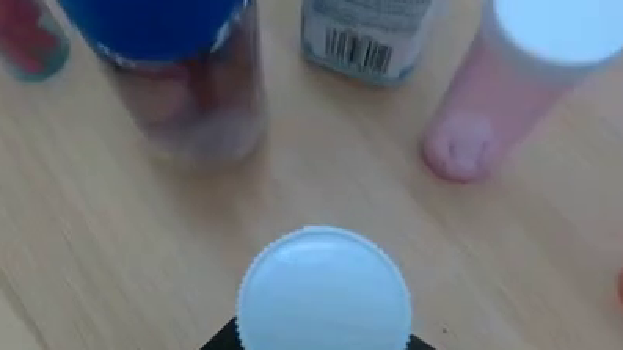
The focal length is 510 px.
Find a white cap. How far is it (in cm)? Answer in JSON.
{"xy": [322, 295], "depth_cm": 7.7}
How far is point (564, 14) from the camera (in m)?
0.092
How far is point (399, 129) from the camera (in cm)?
15.5
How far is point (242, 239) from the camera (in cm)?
15.0
